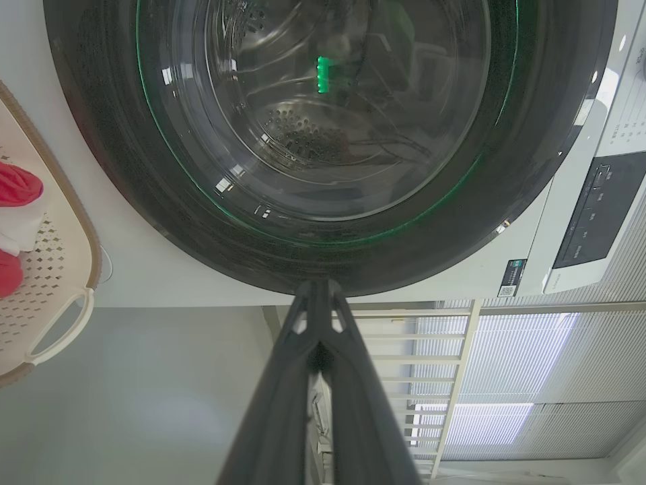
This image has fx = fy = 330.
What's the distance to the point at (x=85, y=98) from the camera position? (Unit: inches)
approximately 12.2 in

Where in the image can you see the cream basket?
(x=56, y=230)

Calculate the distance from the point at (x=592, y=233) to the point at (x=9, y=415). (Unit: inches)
approximately 33.7 in

